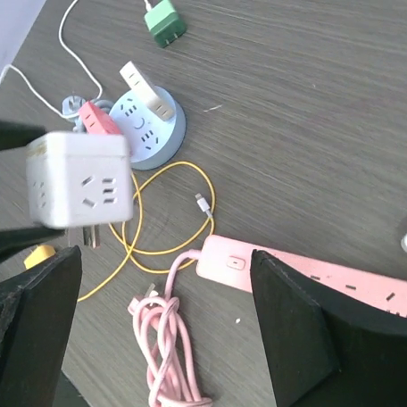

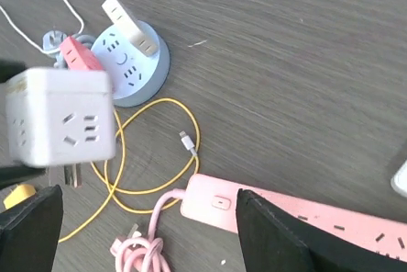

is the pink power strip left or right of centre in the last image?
right
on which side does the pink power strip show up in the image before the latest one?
right
